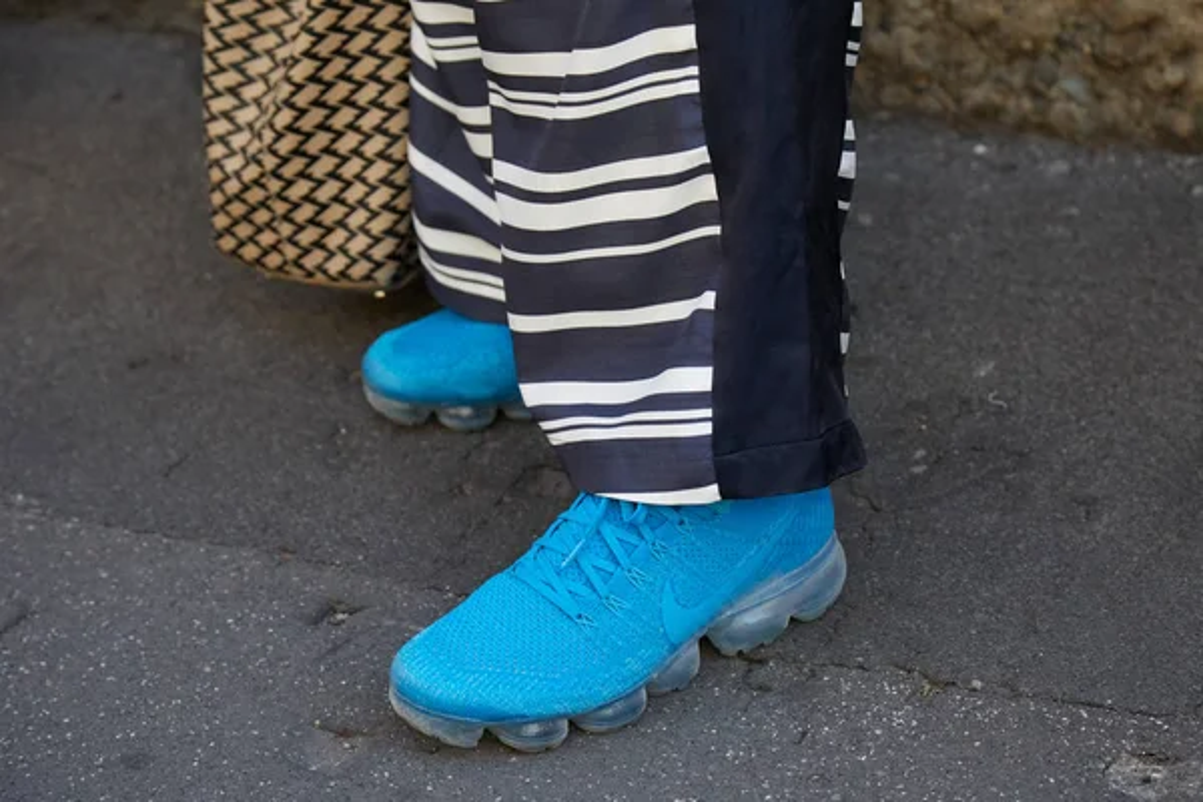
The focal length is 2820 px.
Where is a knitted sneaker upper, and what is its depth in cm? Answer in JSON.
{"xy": [444, 361], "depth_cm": 173.7}
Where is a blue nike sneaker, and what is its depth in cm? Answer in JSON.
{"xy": [614, 614], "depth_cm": 147.5}
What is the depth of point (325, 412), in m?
1.799
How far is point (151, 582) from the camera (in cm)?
163.3
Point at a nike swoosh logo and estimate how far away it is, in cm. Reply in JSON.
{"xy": [714, 602], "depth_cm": 149.7}
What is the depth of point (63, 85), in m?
2.281
